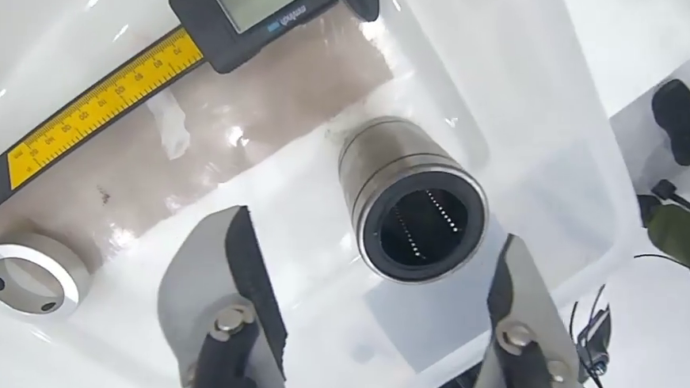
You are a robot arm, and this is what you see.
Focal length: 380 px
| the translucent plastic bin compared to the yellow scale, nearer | the yellow scale |
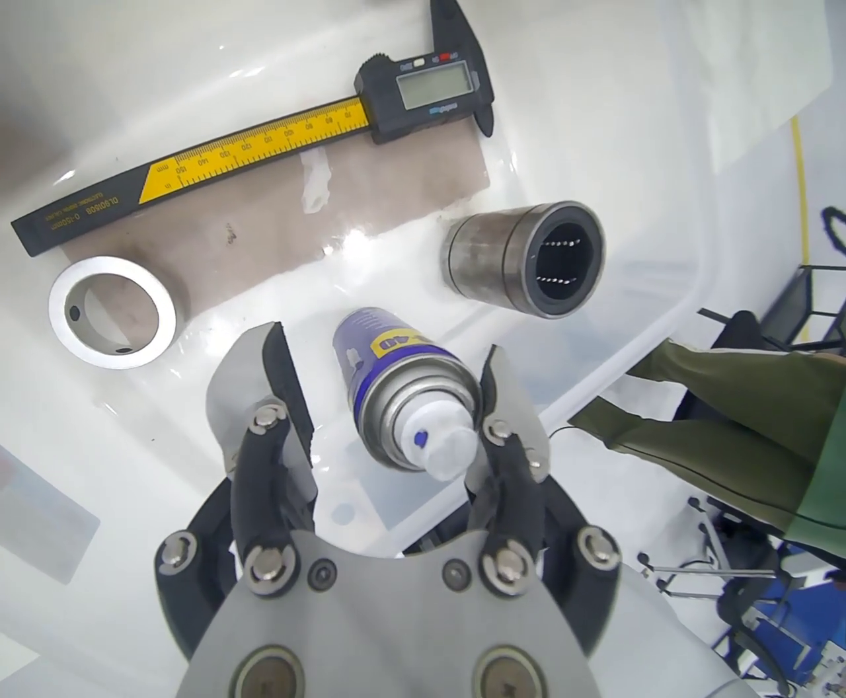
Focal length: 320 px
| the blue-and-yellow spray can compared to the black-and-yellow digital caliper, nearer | the blue-and-yellow spray can |
